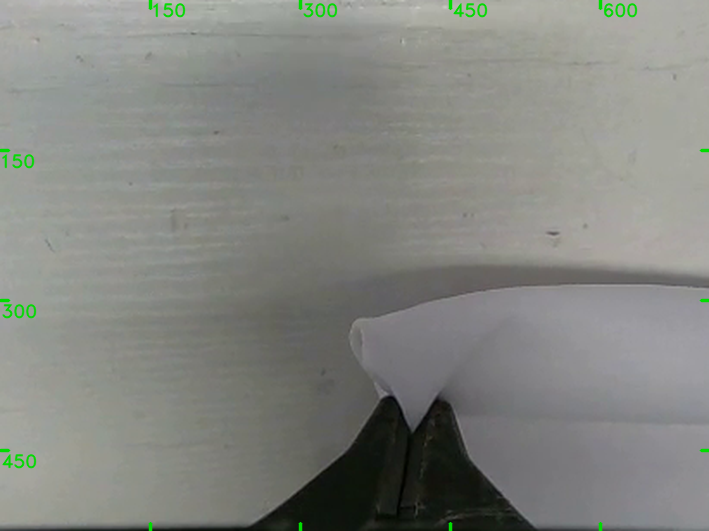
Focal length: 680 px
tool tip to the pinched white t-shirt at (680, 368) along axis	29 mm.
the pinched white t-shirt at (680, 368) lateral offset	70 mm to the right.
